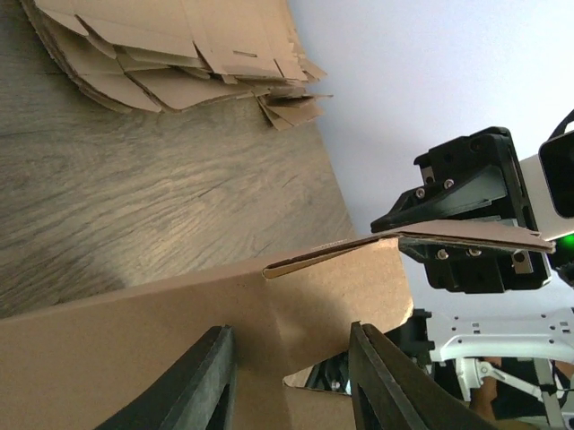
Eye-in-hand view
Which has the lower depth value, point (426, 259) or point (517, 216)?
Answer: point (517, 216)
Guess how far point (17, 230) is from the lens. (Unit: cm) Round it. Spell it out.
Answer: twenty-three centimetres
What is the true 3D distance from point (517, 216) to point (74, 78)? (Unit: cm) Round it. Spell it out.
Answer: thirty-three centimetres
Which is the more faraway one, point (118, 163) or point (86, 337)?
Answer: point (118, 163)
Who's farther from the camera here, point (74, 78) or point (342, 270)?
Answer: point (74, 78)
I'd like to know the distance between point (17, 230) and point (342, 270). (Unit: cm) Round it. Spell it out.
Answer: twenty-four centimetres
